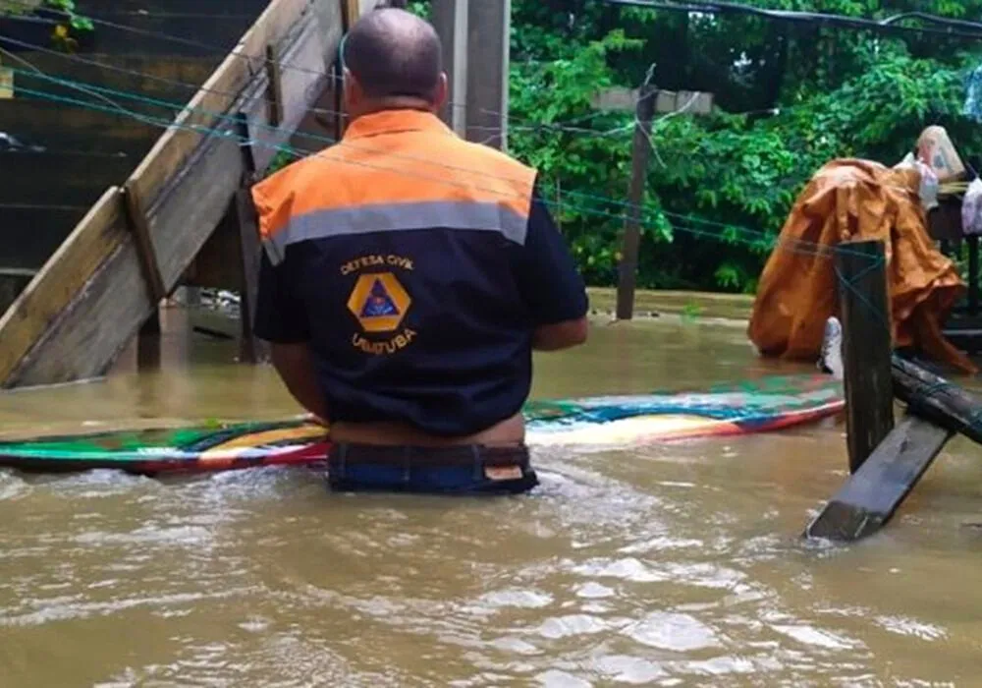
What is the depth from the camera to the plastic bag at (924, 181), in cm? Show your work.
Opposite edges: (902, 159), (937, 205)
True span across the view ≈ 33.4 cm
Apparent span = √((937 - 902)² + (205 - 159)²) = 58 px
Focal length ≈ 1450 px
Distance = focal length · true span / apparent span = 1450 · 33.4 / 58 = 835.0 cm
